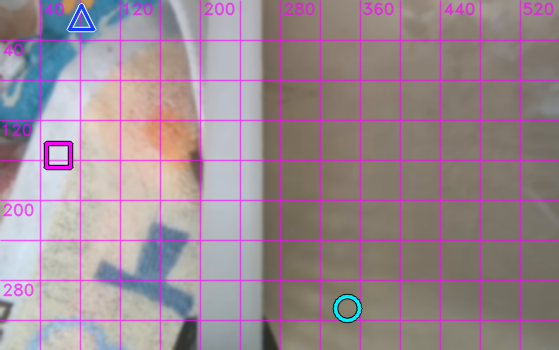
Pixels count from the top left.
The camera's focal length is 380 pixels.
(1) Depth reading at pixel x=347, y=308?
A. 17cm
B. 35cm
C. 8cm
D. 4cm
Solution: A.
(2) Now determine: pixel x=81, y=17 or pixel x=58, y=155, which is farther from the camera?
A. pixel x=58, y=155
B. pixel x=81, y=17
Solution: B.
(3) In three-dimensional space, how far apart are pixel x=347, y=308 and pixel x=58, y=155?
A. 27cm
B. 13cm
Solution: B.
